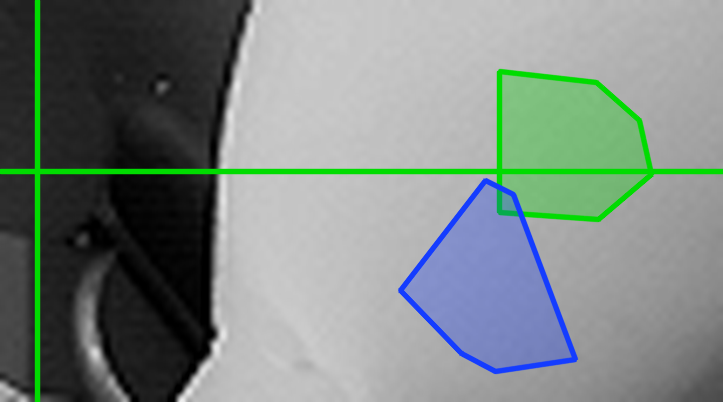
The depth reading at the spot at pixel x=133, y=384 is 28.5 cm.
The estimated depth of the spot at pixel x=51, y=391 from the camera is 26.4 cm.
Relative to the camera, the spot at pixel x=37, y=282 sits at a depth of 27.7 cm.
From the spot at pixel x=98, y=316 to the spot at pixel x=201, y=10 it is 16.1 cm.
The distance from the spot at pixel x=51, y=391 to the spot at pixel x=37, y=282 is 5.0 cm.
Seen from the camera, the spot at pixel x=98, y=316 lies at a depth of 28.6 cm.
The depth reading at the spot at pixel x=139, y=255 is 31.8 cm.
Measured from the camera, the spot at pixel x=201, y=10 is 29.7 cm away.
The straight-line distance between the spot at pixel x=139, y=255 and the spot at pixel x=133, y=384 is 6.8 cm.
